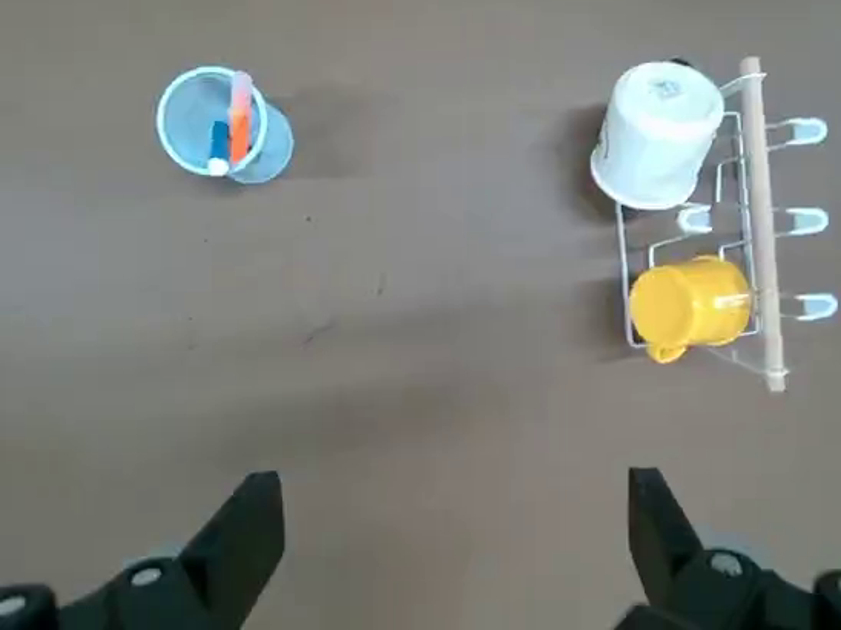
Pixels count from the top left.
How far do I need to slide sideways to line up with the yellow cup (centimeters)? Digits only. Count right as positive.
15.3
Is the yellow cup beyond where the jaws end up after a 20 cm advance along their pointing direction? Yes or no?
Yes
